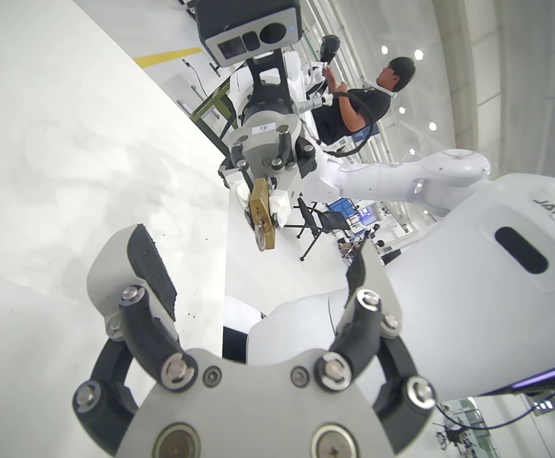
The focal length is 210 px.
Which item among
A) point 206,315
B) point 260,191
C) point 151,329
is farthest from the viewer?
point 206,315

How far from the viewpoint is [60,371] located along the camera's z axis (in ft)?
0.50

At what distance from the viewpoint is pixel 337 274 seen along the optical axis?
4.51 metres

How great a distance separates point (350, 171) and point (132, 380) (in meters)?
0.55

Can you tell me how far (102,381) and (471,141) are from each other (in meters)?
6.25

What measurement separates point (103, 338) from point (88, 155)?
23.8 cm

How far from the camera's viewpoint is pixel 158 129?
0.44 meters

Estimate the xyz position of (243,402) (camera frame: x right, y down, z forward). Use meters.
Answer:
(-0.005, 0.044, 0.052)

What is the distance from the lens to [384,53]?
13.050ft

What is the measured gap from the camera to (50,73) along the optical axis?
0.874 feet

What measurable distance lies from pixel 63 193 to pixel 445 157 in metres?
0.64

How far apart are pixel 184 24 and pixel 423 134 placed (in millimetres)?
5617

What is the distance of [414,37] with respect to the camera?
342.2 centimetres

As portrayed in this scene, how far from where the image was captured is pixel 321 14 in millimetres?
3884

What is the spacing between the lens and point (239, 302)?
0.79 meters

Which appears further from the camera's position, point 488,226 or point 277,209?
point 488,226

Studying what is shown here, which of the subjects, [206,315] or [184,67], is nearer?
[206,315]

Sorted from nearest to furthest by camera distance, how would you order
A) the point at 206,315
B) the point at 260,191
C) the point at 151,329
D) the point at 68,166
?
the point at 151,329
the point at 260,191
the point at 68,166
the point at 206,315

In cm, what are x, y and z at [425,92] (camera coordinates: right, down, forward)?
(337.6, -288.3, 402.7)

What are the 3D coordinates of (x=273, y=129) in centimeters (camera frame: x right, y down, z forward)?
(1.0, -9.3, 18.8)

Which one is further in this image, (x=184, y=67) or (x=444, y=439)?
(x=444, y=439)

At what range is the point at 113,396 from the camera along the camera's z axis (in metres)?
0.06

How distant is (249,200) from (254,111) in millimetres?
124
